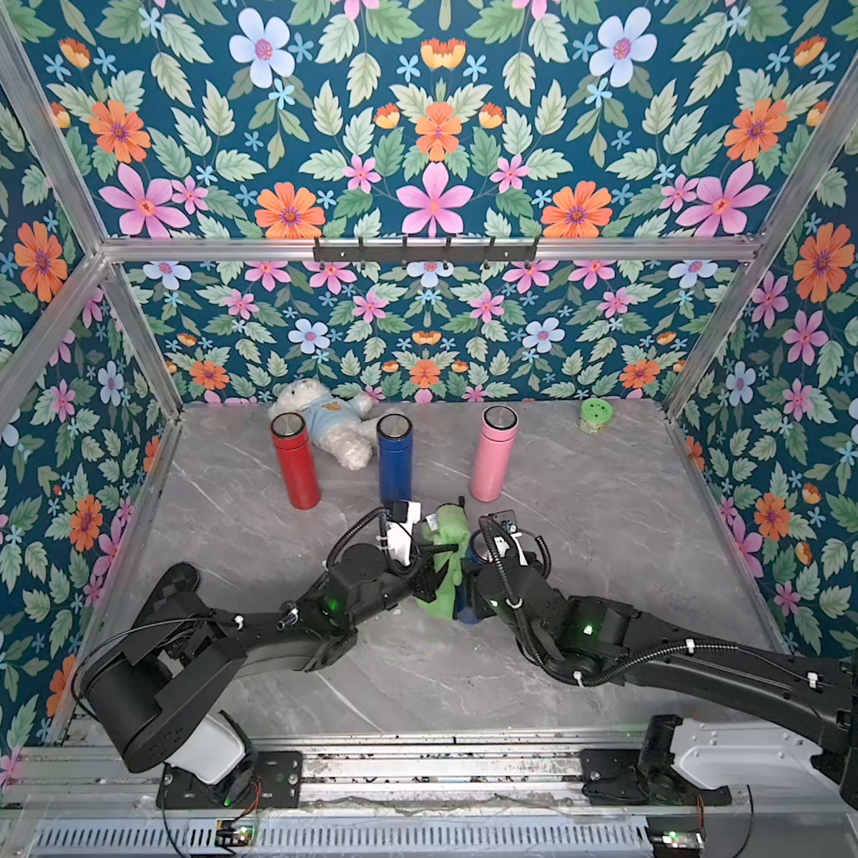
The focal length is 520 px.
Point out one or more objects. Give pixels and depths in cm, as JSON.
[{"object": "red thermos", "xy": [292, 439], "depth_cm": 89.0}, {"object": "white teddy bear plush", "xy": [339, 426], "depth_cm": 107.8}]
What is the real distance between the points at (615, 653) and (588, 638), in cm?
3.1
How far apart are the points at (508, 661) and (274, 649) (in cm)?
46.7
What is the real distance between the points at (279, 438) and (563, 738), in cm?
65.7
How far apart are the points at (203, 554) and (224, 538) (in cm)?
4.9
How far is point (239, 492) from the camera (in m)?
1.080
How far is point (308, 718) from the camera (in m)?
0.813
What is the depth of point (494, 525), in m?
0.631
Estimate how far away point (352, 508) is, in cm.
104.9
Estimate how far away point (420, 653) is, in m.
0.874
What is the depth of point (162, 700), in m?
0.441
